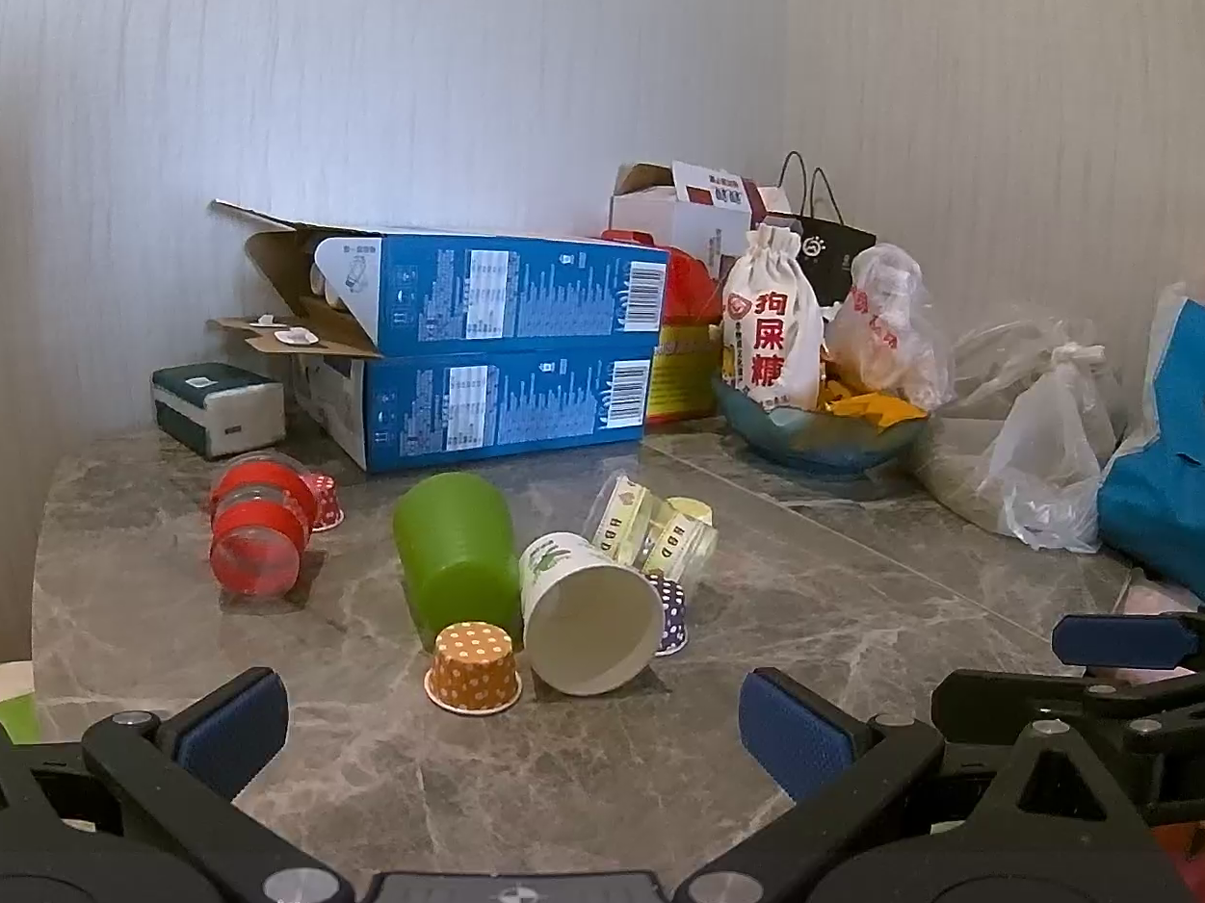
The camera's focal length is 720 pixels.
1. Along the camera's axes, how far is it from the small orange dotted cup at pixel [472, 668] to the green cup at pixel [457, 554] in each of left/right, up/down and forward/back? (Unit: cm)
Left by 1.0cm / up by 5.1cm / forward by 4.3cm
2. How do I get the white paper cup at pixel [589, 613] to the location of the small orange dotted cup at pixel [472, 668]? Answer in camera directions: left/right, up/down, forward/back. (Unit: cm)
Left by 5.6cm / down by 2.5cm / back by 0.9cm
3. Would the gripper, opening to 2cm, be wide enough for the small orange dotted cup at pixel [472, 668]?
No
